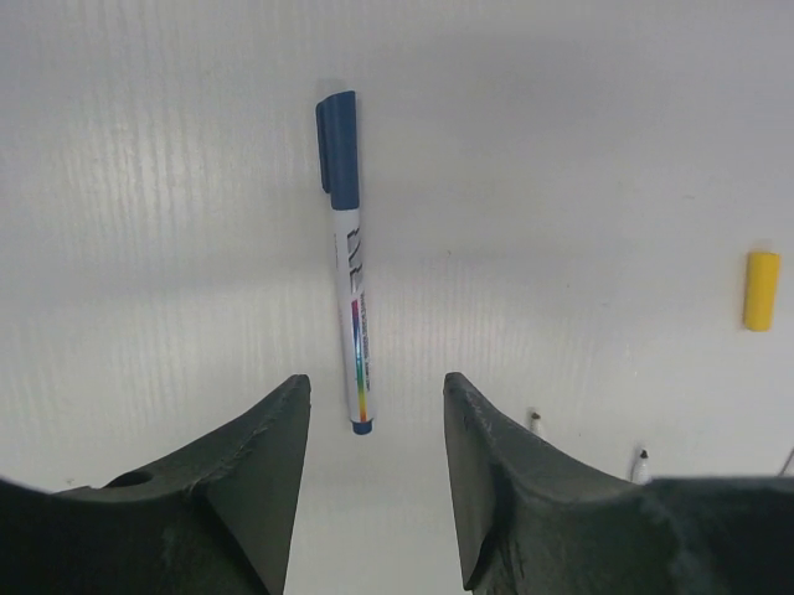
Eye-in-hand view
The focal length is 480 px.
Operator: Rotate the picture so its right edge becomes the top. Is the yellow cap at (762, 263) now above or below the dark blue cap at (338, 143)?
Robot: above
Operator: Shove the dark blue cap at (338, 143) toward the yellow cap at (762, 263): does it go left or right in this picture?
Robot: right
